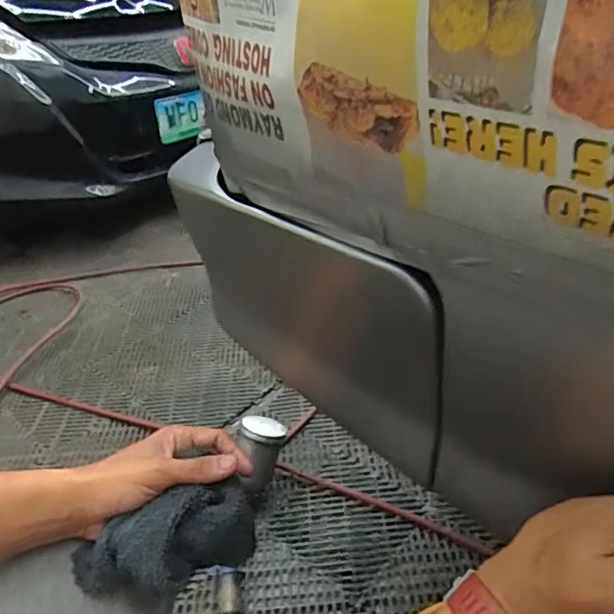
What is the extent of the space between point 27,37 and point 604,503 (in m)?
1.817

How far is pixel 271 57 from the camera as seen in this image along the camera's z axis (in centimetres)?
26.4

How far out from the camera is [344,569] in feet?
2.828

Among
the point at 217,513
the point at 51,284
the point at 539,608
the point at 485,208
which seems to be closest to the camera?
the point at 485,208

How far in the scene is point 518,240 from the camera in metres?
0.219

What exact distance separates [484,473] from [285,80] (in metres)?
0.248

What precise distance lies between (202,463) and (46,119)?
1.527 meters

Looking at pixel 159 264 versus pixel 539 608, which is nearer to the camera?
pixel 539 608

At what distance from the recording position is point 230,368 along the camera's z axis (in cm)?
128.5

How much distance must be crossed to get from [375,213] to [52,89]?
5.451ft

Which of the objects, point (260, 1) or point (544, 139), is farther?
point (260, 1)

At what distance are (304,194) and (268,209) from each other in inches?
1.53

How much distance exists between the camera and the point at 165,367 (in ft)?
4.312

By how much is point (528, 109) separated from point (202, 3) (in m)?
0.201

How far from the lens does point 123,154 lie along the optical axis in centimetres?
172.6

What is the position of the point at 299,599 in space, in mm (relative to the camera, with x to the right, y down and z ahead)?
(-11, 441, 825)

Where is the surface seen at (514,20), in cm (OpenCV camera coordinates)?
(6.4, -8.8, 16.7)

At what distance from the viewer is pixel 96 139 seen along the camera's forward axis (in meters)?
1.701

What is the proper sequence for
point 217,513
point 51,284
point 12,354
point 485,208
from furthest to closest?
1. point 51,284
2. point 12,354
3. point 217,513
4. point 485,208

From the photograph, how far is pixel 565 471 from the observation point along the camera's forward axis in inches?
11.23

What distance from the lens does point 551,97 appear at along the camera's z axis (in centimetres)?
16.8

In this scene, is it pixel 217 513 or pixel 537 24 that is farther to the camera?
pixel 217 513

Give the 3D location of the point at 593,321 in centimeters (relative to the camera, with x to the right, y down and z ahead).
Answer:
(11.7, 0.6, 22.3)
